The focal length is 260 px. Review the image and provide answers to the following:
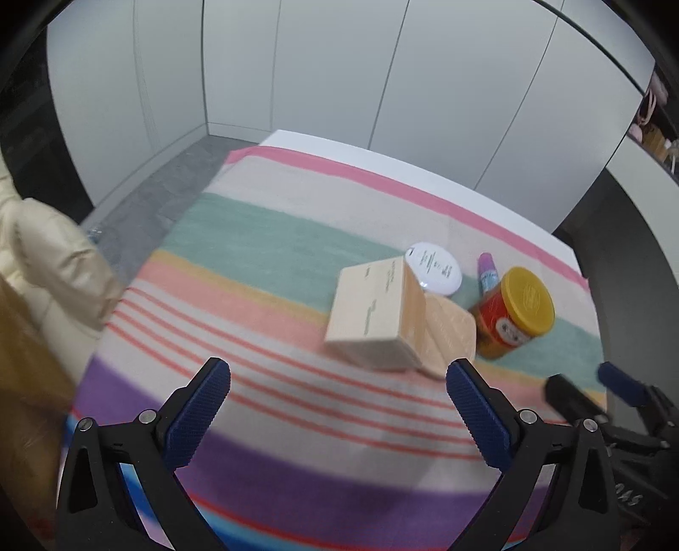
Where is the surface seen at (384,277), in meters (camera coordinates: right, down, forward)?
(0.026, -0.005, 0.144)

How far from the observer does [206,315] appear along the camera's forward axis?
17.4 cm

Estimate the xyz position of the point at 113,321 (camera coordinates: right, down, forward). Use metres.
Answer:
(-0.180, 0.028, 0.151)

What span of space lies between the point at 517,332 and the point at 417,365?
0.08 meters

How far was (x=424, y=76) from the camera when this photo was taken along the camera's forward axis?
642 millimetres

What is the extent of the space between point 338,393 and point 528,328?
0.14 m

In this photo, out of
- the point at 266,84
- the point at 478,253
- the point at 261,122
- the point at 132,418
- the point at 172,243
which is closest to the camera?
the point at 132,418

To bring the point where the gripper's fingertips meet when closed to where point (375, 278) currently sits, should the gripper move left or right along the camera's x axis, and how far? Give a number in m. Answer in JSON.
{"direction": "right", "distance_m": 0.022}

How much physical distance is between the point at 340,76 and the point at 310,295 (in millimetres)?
968

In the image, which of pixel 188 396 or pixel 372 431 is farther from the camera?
pixel 372 431

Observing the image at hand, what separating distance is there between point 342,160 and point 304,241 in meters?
0.15

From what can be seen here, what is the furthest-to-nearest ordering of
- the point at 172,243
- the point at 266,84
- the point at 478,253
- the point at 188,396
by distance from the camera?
the point at 266,84 > the point at 478,253 > the point at 172,243 > the point at 188,396

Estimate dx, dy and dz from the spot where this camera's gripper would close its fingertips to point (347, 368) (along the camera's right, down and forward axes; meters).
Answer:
(0.007, 0.021, 0.041)

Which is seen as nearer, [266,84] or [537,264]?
[537,264]

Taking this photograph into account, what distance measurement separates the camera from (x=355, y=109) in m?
0.85

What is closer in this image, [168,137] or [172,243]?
[172,243]

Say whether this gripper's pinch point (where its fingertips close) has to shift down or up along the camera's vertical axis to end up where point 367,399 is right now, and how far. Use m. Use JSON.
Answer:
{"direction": "down", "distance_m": 0.041}

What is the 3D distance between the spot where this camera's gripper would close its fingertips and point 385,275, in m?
0.05

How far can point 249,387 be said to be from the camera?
0.15m

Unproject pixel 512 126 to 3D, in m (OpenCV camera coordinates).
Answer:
(0.626, -0.574, 0.640)

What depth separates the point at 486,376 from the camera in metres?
0.18

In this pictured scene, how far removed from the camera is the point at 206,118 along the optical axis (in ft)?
3.49

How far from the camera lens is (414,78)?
2.174 ft

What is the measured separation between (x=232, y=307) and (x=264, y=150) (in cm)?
22.6

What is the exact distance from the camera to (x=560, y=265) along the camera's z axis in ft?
0.94

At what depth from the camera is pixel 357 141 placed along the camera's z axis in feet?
3.15

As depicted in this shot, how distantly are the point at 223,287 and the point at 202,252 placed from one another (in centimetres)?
4.3
